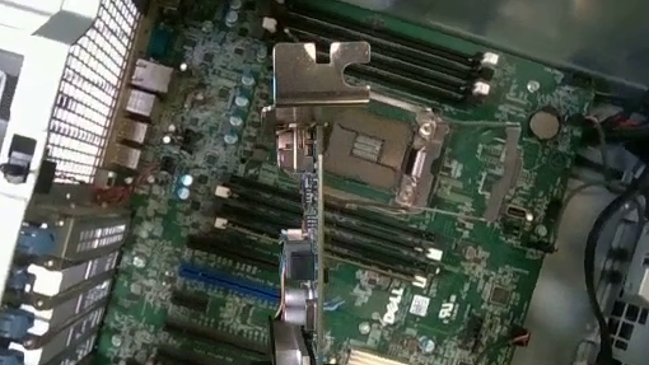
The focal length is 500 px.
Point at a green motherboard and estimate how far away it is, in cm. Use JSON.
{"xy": [432, 279], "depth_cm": 34.6}
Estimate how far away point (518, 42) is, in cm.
32.5
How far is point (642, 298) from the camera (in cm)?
26.4
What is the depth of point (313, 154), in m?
0.15
